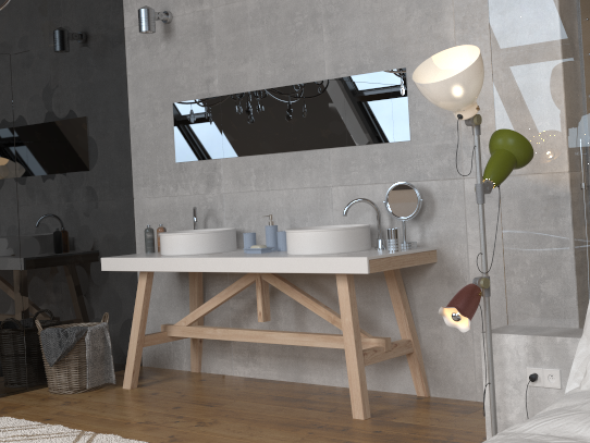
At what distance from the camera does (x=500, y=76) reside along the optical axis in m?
3.83

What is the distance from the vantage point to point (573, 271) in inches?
144

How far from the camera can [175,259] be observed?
5360 millimetres

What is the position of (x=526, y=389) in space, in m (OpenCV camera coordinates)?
(0.87, 0.63, 3.61)

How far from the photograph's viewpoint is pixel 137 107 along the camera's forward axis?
642 centimetres

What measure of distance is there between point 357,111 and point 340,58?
0.32 metres

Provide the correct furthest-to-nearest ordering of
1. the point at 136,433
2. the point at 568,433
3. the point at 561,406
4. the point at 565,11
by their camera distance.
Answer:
the point at 136,433, the point at 565,11, the point at 561,406, the point at 568,433

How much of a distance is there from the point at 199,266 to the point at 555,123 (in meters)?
2.26

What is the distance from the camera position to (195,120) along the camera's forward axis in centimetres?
603

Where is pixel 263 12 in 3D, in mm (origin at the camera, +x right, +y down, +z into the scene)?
(-180, -1213, 5586)

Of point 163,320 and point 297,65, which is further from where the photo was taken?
point 163,320

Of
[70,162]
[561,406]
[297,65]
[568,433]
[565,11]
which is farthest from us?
[70,162]

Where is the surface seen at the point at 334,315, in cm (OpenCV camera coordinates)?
(21, 48, 500)

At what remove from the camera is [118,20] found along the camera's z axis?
21.1 feet

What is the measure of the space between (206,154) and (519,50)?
2.66 m

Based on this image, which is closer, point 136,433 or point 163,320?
point 136,433

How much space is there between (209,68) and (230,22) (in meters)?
0.32

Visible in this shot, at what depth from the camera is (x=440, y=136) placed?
4.80 metres

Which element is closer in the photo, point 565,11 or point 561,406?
point 561,406

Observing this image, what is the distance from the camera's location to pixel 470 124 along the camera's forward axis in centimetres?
347

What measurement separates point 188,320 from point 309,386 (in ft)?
2.79

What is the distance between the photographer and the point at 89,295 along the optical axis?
20.5ft

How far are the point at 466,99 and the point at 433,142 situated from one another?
150cm
